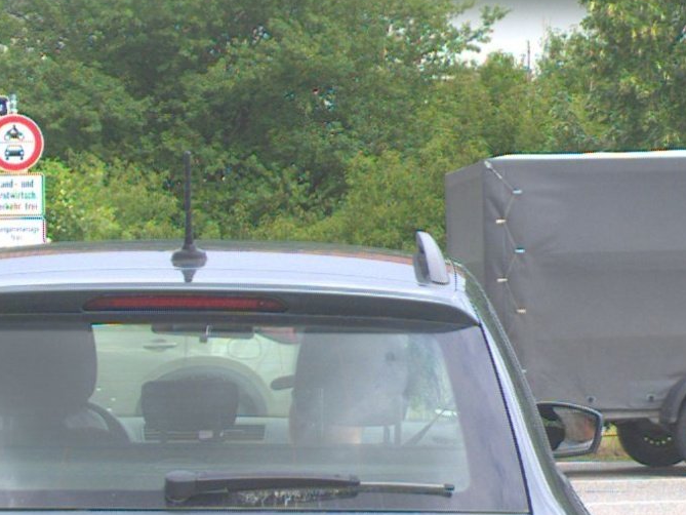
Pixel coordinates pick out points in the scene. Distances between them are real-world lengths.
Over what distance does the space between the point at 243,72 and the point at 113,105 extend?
1.62 m

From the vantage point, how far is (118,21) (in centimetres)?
4356

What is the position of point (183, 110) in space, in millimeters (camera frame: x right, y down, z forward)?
(-1943, -1778, 42788)

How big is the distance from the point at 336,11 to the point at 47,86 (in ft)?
11.9

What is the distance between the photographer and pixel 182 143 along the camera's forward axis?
4259cm

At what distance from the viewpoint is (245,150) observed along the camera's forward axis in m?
42.3

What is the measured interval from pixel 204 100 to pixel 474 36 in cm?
393

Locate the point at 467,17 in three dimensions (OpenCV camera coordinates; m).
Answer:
(1.55, -2.99, 44.05)

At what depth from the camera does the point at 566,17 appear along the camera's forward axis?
53.5 meters

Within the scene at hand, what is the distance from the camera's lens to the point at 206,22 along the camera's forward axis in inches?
1693

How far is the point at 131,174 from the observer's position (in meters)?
39.5

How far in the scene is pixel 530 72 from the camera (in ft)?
144

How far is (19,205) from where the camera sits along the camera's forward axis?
1435 inches

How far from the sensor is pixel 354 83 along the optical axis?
145ft

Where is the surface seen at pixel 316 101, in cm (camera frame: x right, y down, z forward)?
(-33, -194, 4407)
